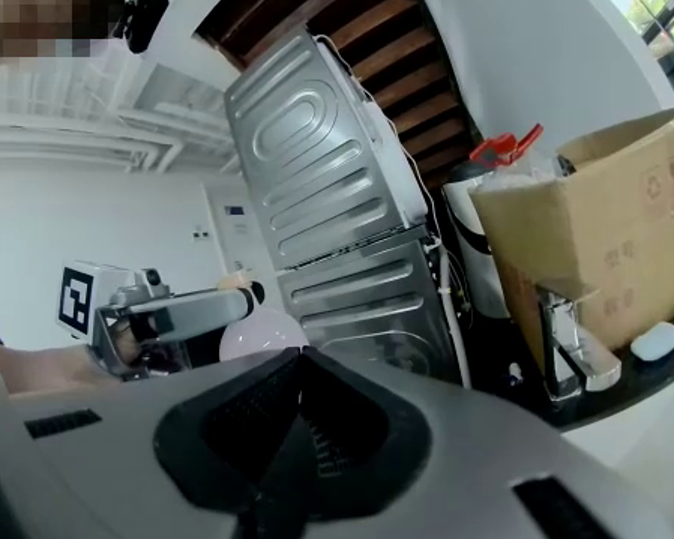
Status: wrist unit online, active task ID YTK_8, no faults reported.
**Question:** How far into the scene is the spot at column 406, row 332, counting from the camera (millimeters)? Tell me briefly.
**Answer:** Close to 641 millimetres.

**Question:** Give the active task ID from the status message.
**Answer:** YTK_8

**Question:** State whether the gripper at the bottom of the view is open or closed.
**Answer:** It looks closed.

**Question:** The spot at column 198, row 87 closer than the spot @ column 257, row 329?
**Answer:** no

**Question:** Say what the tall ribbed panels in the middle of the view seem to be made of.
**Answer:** They seem to be made of shiny silver metal.

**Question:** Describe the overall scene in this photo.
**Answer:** The view is tilted and shows an indoor space with white walls, exposed white pipes overhead and dark wooden slats. Tall ribbed metal panels stand in the middle, with a cardboard box and a faucet-like fixture to the right. On the left, an arm reaches in with a device carrying a black and white square marker.

